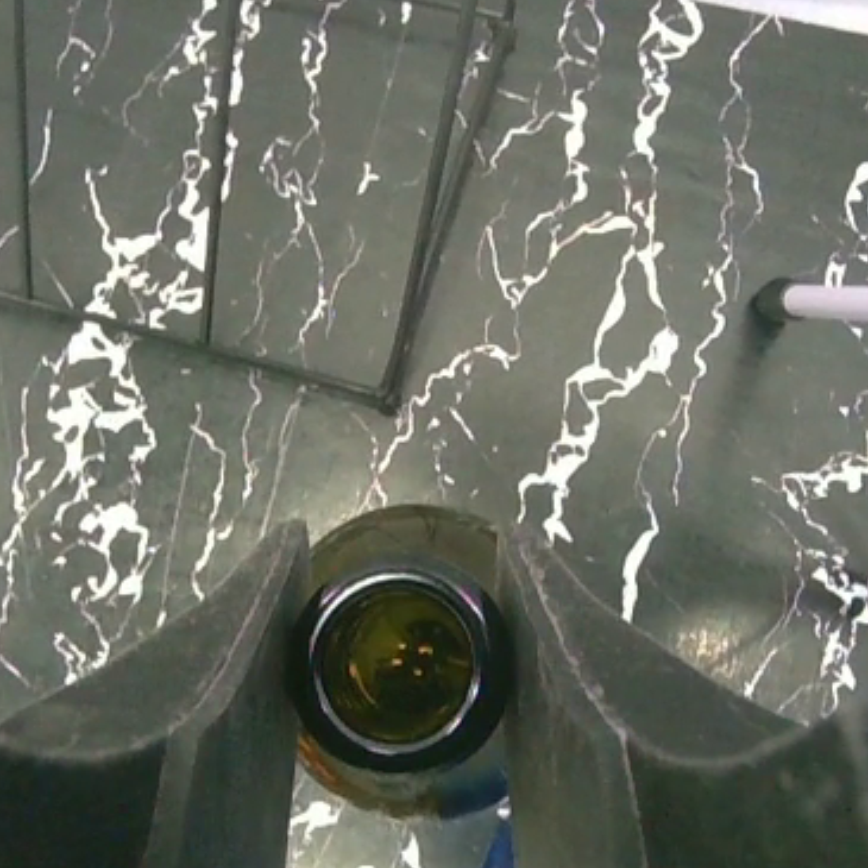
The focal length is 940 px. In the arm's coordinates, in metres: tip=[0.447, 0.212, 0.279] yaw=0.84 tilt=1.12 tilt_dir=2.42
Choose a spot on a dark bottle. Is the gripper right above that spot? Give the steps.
Dark bottle: pixel (400, 645)
Spot straight below the gripper: (405, 547)
Offset right in the image ≈ 0.001 m
Offset up in the image ≈ -0.016 m
Image right, in the arm's axes = (cos(yaw), sin(yaw)) = (cos(0.84), sin(0.84)) = (0.667, 0.745)
Image up, in the arm's axes = (-sin(yaw), cos(yaw)) = (-0.745, 0.667)
Move = offset right · image right + offset up · image up = 0.001 · (0.667, 0.745) + (-0.016) · (-0.745, 0.667) = (0.013, -0.010) m
Goal = tip + move = (0.447, 0.212) + (0.013, -0.010) = (0.460, 0.202) m
Length of the move = √(0.013² + (-0.010)²) = 0.016 m
Lined up (within 0.02 m)? 0.016 < 0.02, so yes
